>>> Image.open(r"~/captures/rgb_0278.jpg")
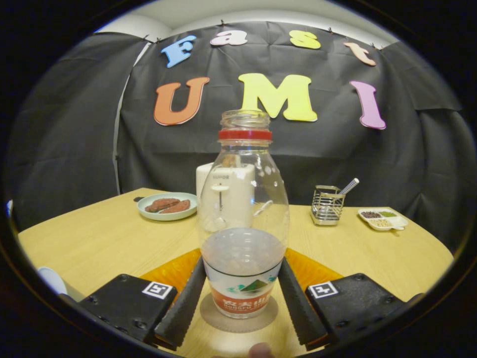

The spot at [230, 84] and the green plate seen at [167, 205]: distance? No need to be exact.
Roughly 65 cm
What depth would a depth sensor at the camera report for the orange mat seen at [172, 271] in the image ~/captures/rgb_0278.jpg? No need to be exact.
Roughly 9 cm
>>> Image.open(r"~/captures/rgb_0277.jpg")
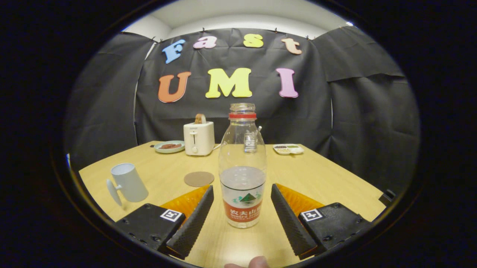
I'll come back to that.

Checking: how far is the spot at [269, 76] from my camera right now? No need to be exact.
Roughly 81 cm
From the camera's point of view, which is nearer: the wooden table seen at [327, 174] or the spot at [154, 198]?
The spot at [154, 198]
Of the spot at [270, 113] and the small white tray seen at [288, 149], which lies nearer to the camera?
The small white tray seen at [288, 149]
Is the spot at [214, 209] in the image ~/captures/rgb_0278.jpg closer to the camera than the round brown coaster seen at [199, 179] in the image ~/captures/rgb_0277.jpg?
Yes
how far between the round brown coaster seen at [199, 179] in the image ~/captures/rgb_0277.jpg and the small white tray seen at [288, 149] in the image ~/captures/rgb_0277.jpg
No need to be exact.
Roughly 46 cm
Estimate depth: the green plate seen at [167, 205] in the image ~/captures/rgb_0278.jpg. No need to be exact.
Roughly 47 cm
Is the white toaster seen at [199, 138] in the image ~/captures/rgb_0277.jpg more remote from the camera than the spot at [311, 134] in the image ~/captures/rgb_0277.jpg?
No
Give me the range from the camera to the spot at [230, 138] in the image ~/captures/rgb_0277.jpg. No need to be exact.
Roughly 15 cm
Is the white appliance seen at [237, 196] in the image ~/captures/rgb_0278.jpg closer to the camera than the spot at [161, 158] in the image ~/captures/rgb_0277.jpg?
Yes
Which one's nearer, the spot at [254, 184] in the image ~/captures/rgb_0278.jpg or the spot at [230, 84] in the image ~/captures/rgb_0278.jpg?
The spot at [254, 184] in the image ~/captures/rgb_0278.jpg
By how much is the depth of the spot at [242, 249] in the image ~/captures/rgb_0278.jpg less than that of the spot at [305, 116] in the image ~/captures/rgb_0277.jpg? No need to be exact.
76 cm
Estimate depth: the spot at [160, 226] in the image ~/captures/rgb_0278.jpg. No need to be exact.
Roughly 37 cm
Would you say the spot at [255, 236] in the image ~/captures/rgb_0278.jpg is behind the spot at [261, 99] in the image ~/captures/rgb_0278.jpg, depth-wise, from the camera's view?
No
